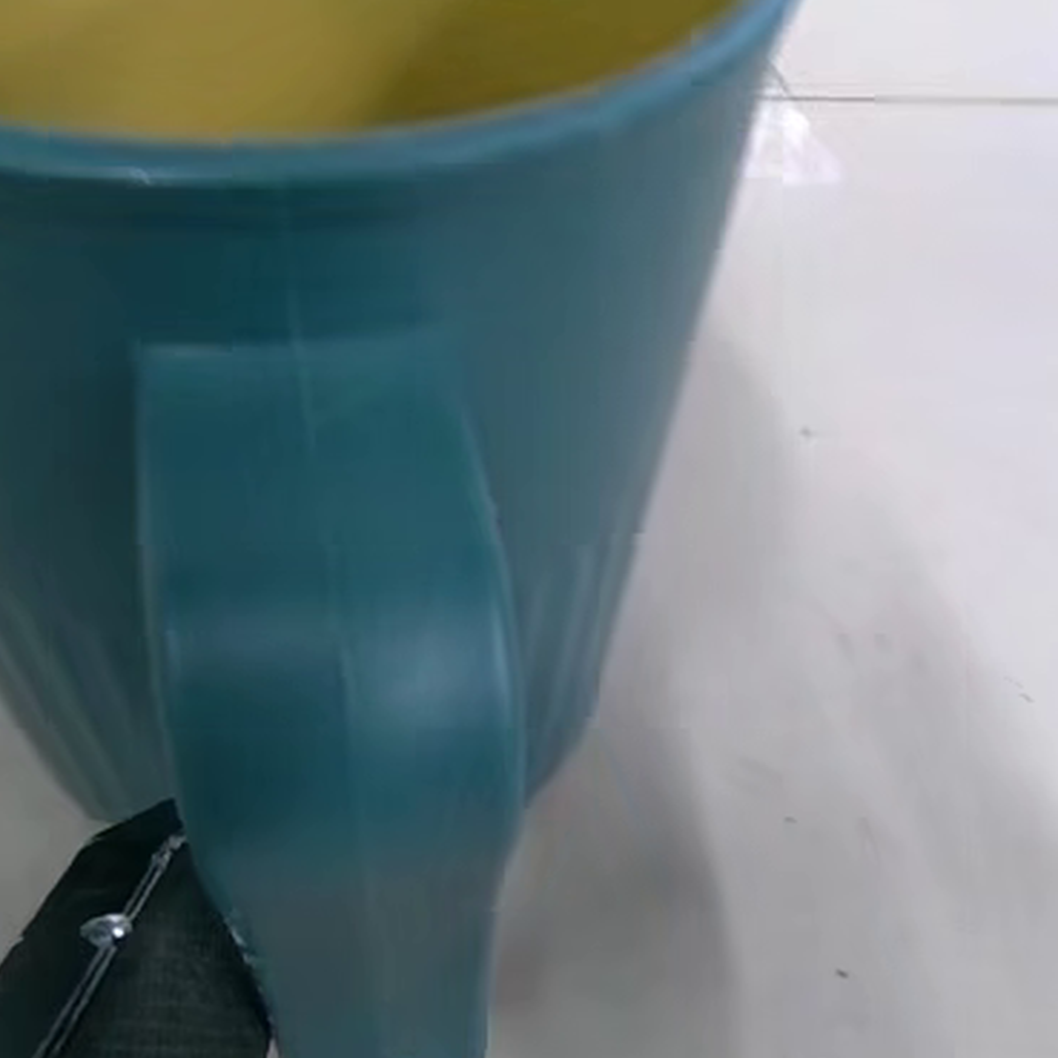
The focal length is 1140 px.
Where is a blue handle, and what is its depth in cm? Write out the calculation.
Pixel: (328, 583)
Edges: (167, 732), (518, 695)
Size in pixels = √((518 − 167)² + (732 − 695)²) = 353 px
Physical size ≈ 1.9 cm
Distance = focal length × physical size ÷ size in pixels = 1140 × 1.9 ÷ 353 = 6.1 cm
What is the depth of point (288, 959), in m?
0.071
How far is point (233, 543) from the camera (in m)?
0.057
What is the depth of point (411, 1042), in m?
0.086
